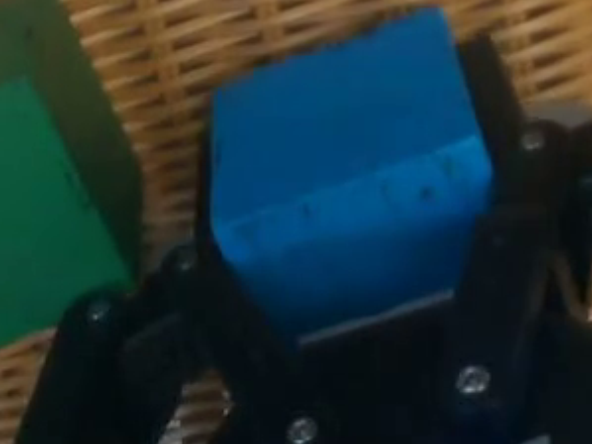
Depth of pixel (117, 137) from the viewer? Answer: Around 10.1 inches.
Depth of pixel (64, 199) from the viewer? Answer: Around 8.5 inches.
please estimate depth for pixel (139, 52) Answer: Around 10.3 inches.
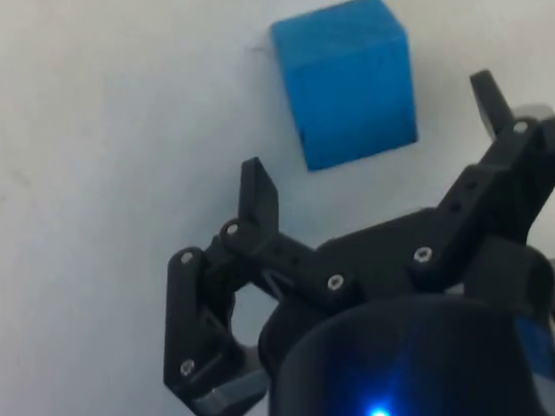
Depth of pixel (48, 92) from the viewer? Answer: Around 11.1 inches.
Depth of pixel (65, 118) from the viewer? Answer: Around 11.4 inches.
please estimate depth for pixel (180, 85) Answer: Around 11.3 inches.
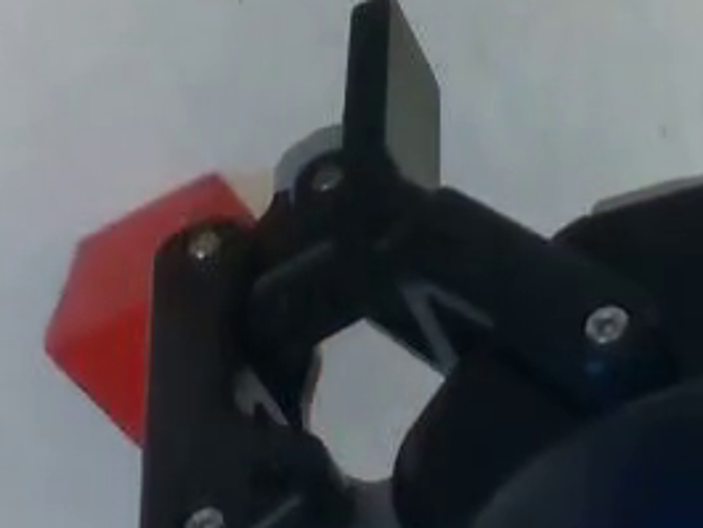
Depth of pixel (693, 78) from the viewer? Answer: Around 17.0 inches.
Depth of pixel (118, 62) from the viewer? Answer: Around 17.4 inches.
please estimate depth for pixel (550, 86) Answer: Around 17.2 inches.
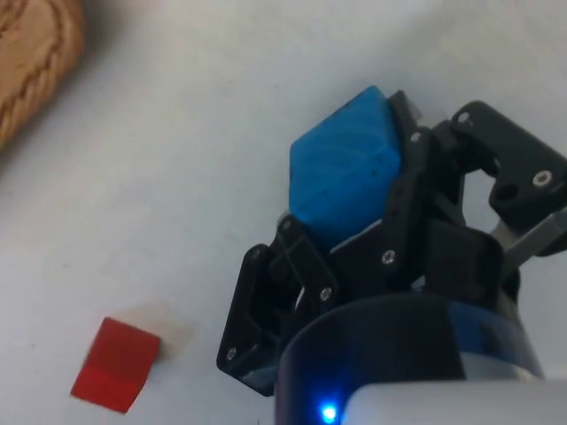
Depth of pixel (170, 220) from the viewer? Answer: Around 14.8 inches.
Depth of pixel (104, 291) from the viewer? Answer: Around 16.8 inches.
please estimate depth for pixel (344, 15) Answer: Around 11.1 inches.
